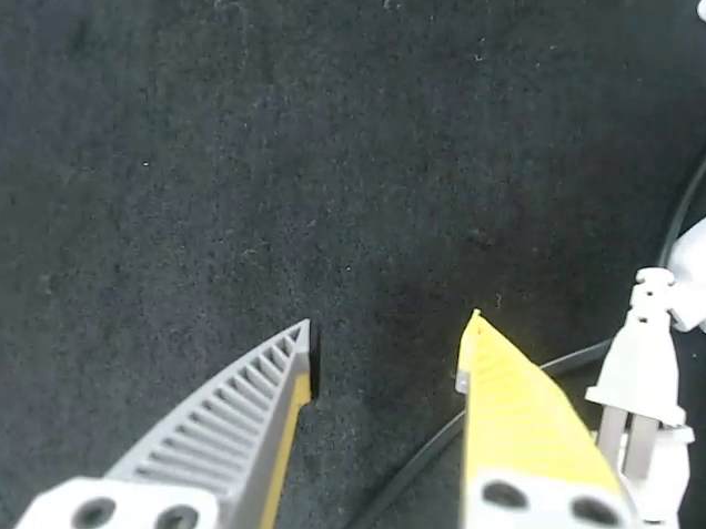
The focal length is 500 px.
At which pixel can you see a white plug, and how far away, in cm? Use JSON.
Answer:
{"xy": [645, 357], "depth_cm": 12.9}

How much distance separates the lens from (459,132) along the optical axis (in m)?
0.157

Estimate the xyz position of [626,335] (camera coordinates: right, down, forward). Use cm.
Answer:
(7.1, 1.8, 13.3)

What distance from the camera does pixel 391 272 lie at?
0.157 metres

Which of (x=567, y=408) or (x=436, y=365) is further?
(x=436, y=365)

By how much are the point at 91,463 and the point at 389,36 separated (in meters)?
0.166

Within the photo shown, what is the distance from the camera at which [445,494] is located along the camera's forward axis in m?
0.154

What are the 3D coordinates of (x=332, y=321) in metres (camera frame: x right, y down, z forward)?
(-0.006, 0.018, 0.158)

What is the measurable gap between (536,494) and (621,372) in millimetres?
68

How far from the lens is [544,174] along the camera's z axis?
155mm

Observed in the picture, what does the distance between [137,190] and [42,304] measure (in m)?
0.049

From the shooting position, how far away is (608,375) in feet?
0.432

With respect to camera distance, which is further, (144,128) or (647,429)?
(144,128)

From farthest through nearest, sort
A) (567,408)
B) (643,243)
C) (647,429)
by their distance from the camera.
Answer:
(643,243), (647,429), (567,408)

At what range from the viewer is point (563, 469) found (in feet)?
0.266

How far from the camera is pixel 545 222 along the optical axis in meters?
0.154

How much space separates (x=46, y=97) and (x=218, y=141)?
0.201 feet

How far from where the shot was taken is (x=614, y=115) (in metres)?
0.154
